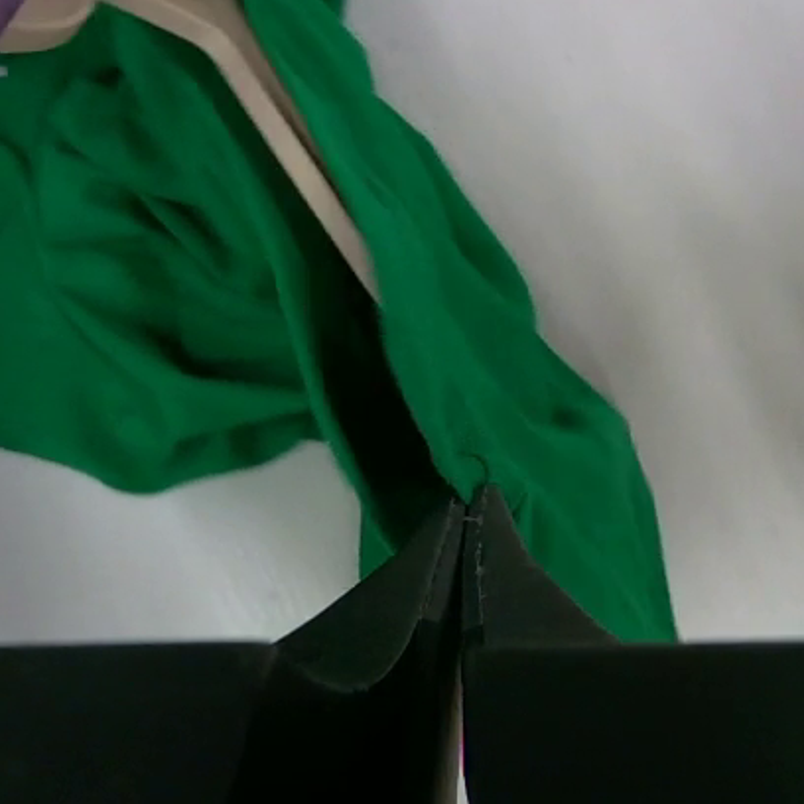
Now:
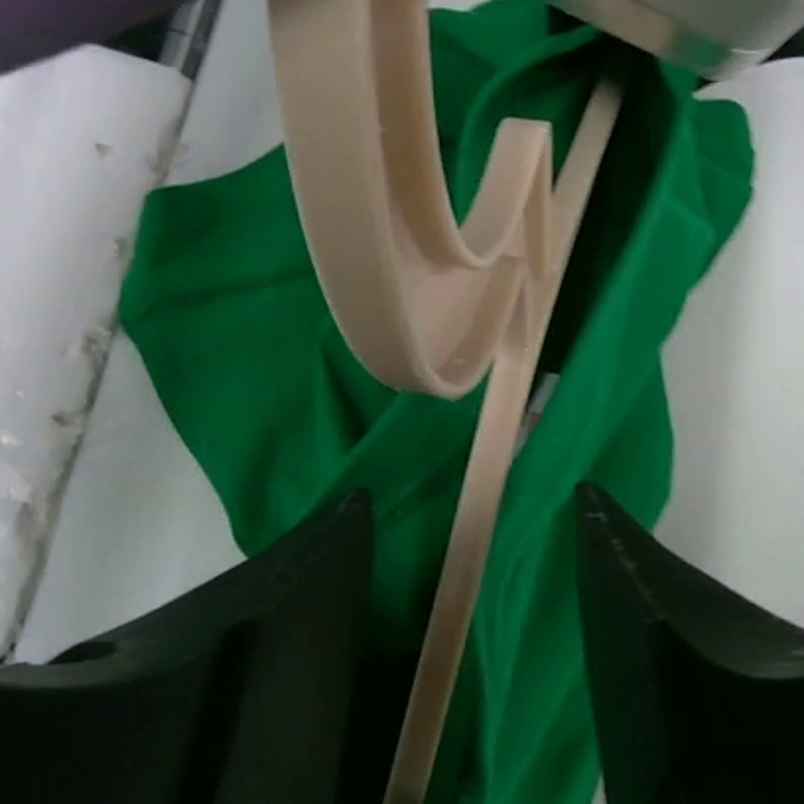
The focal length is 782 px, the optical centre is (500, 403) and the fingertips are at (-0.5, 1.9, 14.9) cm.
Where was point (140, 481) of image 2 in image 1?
out of view
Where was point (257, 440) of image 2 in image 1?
[66, 403]
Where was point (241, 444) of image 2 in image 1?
[60, 416]
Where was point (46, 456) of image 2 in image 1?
out of view
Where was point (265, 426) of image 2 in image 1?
[63, 387]
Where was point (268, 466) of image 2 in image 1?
[99, 416]
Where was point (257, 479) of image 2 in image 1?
[92, 434]
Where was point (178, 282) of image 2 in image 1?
out of view
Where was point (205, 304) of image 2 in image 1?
out of view
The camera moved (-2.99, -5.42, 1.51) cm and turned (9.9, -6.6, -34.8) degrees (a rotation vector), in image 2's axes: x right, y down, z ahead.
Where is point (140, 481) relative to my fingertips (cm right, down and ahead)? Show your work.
Same point in image 1: out of view, so can't triangulate
Estimated depth ~ 31.9 cm
Right of the camera = (x - centre x) * depth / focal length = (140 - 500) * 31.9 / 782 = -14.7 cm
Down from the camera = (y - centre y) * depth / focal length = (481 - 403) * 31.9 / 782 = 3.2 cm
From the fingertips = (right, down, depth) - fingertips = (-14.7, 3.2, 31.9) - (-0.5, 1.9, 14.9) = (-14.2, 1.3, 17.0) cm
Between the fingers? no
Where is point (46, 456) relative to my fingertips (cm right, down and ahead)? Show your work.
Same point in image 1: out of view, so can't triangulate
Estimated depth ~ 31.0 cm
Right of the camera ~ -18.2 cm
Down from the camera ~ 2.1 cm
From the fingertips = (right, down, depth) - fingertips = (-18.2, 2.1, 31.0) - (-0.5, 1.9, 14.9) = (-17.7, 0.2, 16.1) cm
Between the fingers? no
